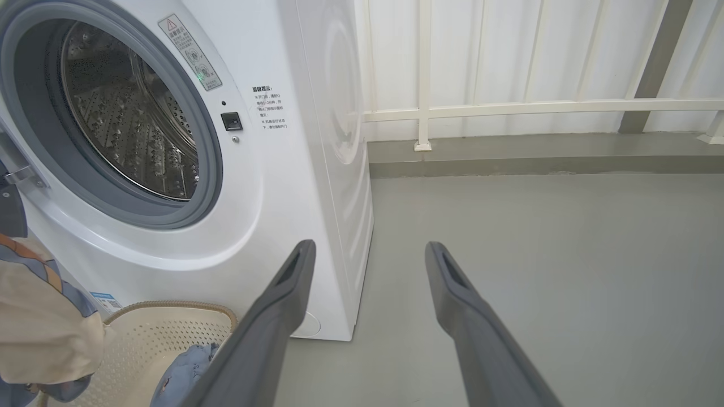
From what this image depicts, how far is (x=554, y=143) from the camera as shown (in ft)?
3.514

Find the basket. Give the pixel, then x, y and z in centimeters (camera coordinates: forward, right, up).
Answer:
(146,333), at (55.4, -44.0, -26.5)

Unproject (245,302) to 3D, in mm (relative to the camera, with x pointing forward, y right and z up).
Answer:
(511, -215, -182)

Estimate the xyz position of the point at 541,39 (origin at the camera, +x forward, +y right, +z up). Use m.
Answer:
(0.938, 0.621, 0.571)

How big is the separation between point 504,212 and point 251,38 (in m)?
0.819

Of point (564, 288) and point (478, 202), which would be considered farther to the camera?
point (478, 202)

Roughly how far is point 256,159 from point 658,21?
1.351 m

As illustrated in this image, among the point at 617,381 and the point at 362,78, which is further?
the point at 362,78

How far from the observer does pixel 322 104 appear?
14.41 inches

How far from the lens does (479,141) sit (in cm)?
117.2

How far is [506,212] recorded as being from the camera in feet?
2.787

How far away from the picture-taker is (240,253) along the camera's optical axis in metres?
0.439

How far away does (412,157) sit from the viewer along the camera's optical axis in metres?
1.098

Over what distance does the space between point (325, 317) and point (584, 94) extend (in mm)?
1210

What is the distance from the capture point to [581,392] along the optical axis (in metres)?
0.433

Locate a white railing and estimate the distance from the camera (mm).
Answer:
(537, 107), 1020 mm

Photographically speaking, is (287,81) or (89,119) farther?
(89,119)

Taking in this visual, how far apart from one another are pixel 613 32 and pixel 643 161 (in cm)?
45.6

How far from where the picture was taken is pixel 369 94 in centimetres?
106.9
